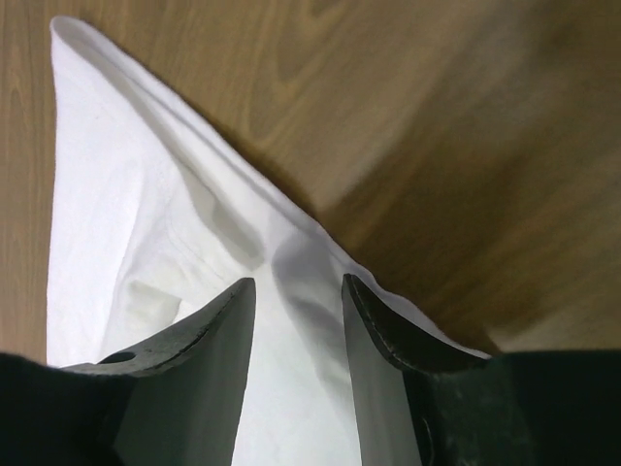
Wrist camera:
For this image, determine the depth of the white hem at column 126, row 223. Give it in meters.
0.21 meters
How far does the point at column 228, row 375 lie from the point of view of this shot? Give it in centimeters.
10 centimeters
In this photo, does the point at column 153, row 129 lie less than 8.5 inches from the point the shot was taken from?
yes
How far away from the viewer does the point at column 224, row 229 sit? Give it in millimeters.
169 millimeters
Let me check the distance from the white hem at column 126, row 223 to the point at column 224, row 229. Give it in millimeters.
75 millimeters
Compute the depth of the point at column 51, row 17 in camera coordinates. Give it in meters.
0.18 meters
